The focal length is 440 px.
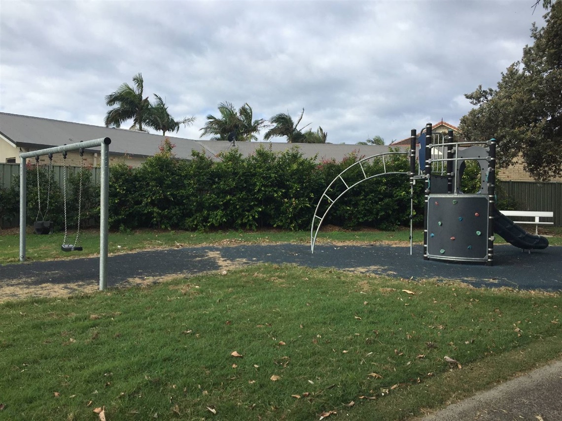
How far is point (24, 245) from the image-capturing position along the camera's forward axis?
30.1 ft

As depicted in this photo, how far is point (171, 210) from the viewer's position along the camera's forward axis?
15.6 meters

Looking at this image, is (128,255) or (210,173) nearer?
(128,255)

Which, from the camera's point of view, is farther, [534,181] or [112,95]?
[112,95]

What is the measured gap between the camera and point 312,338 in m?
4.54

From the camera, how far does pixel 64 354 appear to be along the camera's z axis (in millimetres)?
3984

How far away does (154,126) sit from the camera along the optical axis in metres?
36.6

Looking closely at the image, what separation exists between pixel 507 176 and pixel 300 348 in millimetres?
25676

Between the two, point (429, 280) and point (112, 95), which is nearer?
point (429, 280)

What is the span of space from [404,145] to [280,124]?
1209 centimetres

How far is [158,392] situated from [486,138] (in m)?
17.4

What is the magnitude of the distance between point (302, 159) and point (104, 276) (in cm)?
1081

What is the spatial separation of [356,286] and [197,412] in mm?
4338

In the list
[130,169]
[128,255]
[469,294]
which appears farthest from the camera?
[130,169]

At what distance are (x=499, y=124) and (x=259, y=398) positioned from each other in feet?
55.9

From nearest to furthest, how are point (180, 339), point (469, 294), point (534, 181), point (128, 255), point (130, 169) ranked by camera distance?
1. point (180, 339)
2. point (469, 294)
3. point (128, 255)
4. point (130, 169)
5. point (534, 181)

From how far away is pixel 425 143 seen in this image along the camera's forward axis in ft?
34.5

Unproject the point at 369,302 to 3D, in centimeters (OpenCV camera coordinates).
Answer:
(121, 124, 596)

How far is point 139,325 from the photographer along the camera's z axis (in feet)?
16.0

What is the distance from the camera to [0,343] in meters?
4.21

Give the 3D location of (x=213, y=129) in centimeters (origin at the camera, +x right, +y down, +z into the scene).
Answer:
(-616, -735, 3997)

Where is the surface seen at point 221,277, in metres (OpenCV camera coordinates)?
(-1.02, 1.16, 7.58)

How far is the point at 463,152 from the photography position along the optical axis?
10664mm
